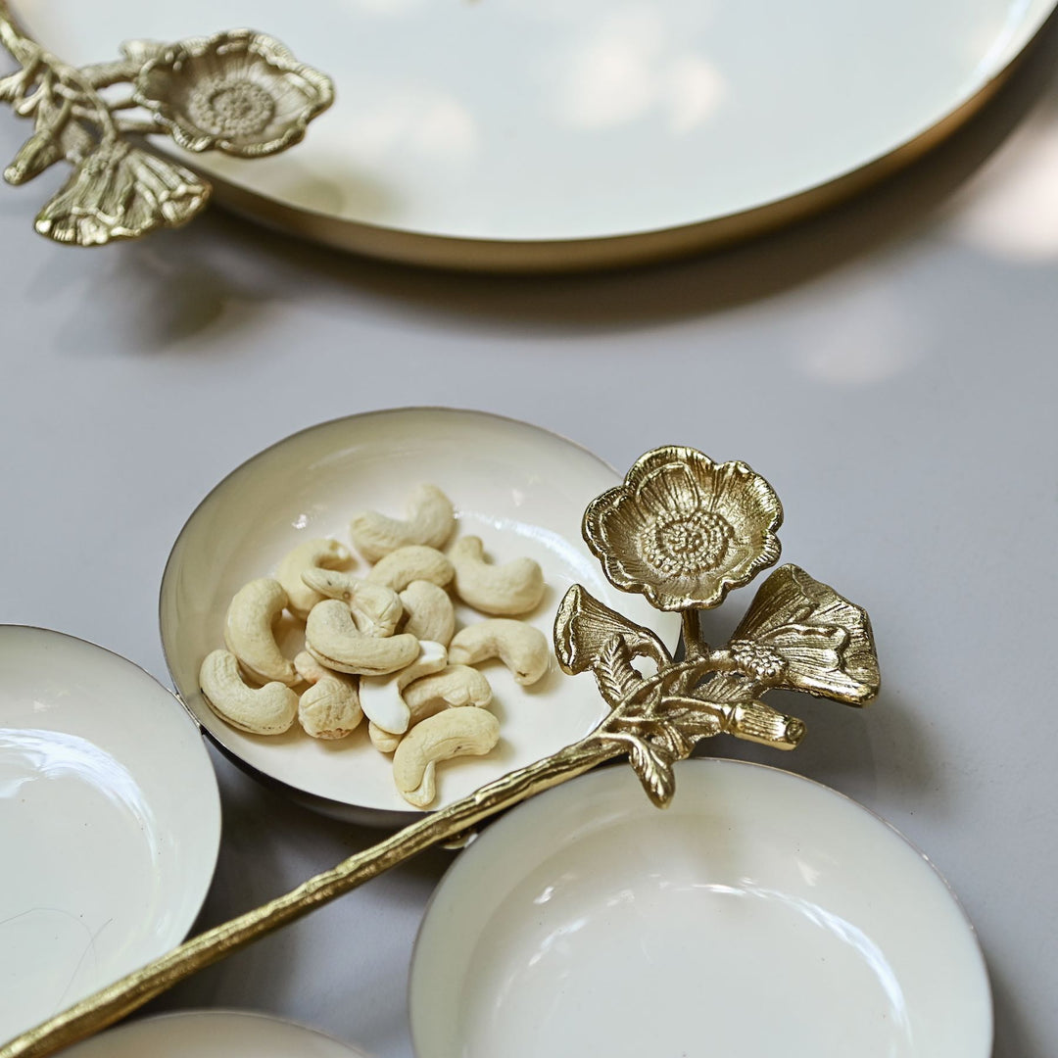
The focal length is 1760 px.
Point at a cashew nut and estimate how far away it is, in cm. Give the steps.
Pixel: (436, 699)
Edges: (370, 737), (480, 674)
Size in the image = √((480 - 370)² + (737 - 674)²) = 127 px
True size ≈ 3.0 cm
Depth = focal length × true size / size in the image = 1760 × 3.0 / 127 = 41.6 cm
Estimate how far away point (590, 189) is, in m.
0.53
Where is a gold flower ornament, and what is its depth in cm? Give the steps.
Pixel: (695, 572)
Edges: (637, 461), (764, 744)
Size in the image = √((764 - 637)² + (744 - 461)²) = 310 px
True size ≈ 7.2 cm
Depth = focal length × true size / size in the image = 1760 × 7.2 / 310 = 40.9 cm
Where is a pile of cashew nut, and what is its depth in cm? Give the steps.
Pixel: (383, 644)
Edges: (199, 678), (539, 602)
Size in the image = √((539 - 199)² + (678 - 602)²) = 348 px
True size ≈ 8.3 cm
Depth = focal length × true size / size in the image = 1760 × 8.3 / 348 = 42.0 cm
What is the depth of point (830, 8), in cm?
57.2
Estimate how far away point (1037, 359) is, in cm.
50.4
